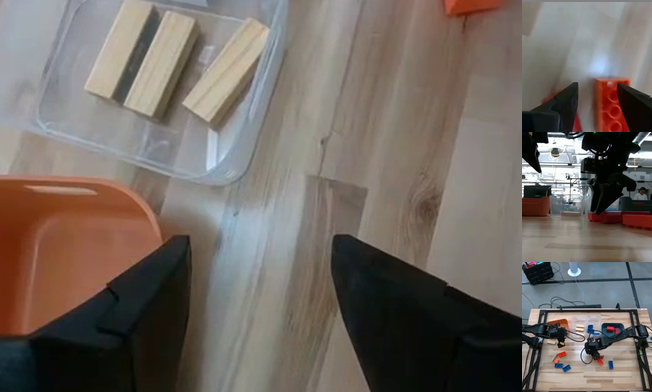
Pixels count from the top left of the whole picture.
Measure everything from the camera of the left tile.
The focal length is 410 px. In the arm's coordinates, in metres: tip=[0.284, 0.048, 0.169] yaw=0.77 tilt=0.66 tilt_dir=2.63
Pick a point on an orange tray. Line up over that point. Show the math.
Orange tray: pixel (24, 250)
Spot straight below the gripper: (294, 281)
Gap right in the image: about -0.191 m
Gap up in the image: about 0.023 m
Image right, in the arm's axes = (cos(yaw), sin(yaw)) = (cos(0.77), sin(0.77)) = (0.718, 0.696)
Image up, in the arm's axes = (-sin(yaw), cos(yaw)) = (-0.696, 0.718)
Move = gap right * image right + gap up * image up = -0.191 * (0.718, 0.696) + 0.023 * (-0.696, 0.718) = (-0.153, -0.116) m
Goal = tip + move = (0.284, 0.048) + (-0.153, -0.116) = (0.131, -0.068) m
Length of the move = sqrt((-0.153)^2 + (-0.116)^2) = 0.192 m
Lined up to begin with (within 0.02 m)? 0.192 >= 0.02, so no
